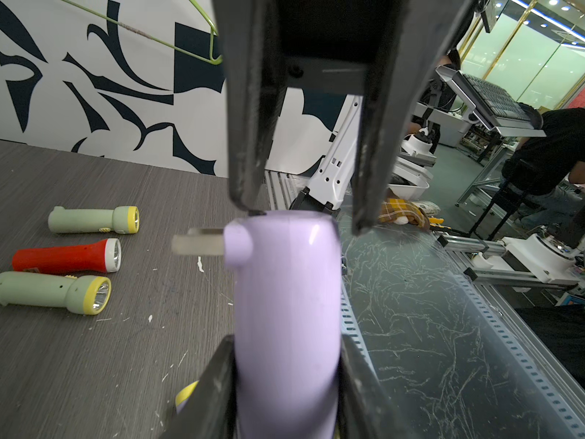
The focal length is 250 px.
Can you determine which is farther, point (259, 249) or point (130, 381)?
point (130, 381)

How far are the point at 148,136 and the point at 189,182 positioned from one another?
0.555ft

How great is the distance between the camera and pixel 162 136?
2.065 feet

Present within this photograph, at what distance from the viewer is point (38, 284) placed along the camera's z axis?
0.295m

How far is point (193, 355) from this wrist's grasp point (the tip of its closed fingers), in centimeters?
29.6

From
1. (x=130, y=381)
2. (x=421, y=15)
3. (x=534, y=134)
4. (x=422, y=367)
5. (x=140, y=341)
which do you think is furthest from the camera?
(x=534, y=134)

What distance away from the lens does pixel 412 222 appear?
2.533 ft

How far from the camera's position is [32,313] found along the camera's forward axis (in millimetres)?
303

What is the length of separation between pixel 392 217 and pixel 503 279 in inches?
12.72

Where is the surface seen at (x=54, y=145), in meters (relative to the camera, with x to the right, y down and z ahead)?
(-0.600, -0.176, 0.586)

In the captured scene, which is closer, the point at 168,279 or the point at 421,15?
the point at 421,15

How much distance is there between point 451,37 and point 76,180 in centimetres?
64.7

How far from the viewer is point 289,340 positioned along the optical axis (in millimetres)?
69

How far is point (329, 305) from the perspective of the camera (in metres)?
0.074

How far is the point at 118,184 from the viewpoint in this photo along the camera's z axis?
0.515 meters

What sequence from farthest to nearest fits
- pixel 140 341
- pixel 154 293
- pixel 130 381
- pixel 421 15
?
pixel 154 293 → pixel 140 341 → pixel 130 381 → pixel 421 15

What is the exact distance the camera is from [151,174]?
57.4 centimetres

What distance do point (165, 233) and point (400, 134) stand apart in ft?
1.574

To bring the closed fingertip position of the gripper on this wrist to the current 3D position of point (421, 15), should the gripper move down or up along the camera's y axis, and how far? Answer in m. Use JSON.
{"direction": "up", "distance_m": 0.096}

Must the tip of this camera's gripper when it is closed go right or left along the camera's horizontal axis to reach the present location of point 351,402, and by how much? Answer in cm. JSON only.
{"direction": "right", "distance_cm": 2.1}

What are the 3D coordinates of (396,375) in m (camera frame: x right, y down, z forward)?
(0.166, 0.234, 0.412)

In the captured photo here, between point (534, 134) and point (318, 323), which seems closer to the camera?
point (318, 323)

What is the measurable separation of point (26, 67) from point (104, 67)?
0.494 ft

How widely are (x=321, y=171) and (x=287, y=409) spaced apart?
37.5 centimetres

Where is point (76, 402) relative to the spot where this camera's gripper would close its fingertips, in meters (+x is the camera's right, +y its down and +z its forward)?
(-0.230, 0.138, 0.165)

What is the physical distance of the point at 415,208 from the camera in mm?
760

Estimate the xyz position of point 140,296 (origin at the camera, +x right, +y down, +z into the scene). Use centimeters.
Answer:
(-22.9, 10.8, 36.3)
